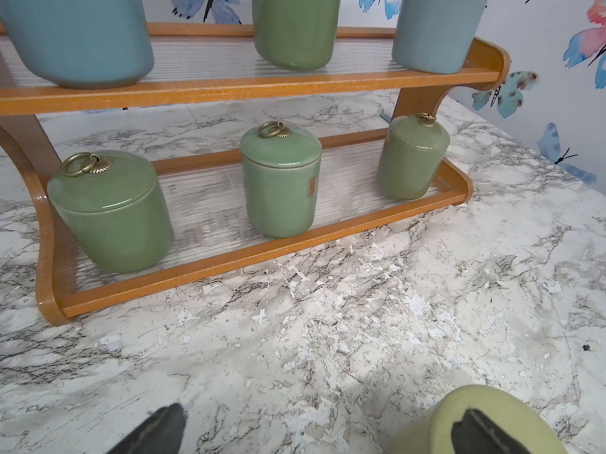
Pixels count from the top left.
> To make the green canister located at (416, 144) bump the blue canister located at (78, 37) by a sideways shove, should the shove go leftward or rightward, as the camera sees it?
leftward
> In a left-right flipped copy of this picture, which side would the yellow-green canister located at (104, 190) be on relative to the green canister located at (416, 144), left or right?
right
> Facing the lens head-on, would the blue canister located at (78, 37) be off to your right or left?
right
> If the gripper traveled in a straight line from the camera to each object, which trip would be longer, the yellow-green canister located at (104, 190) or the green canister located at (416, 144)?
the green canister
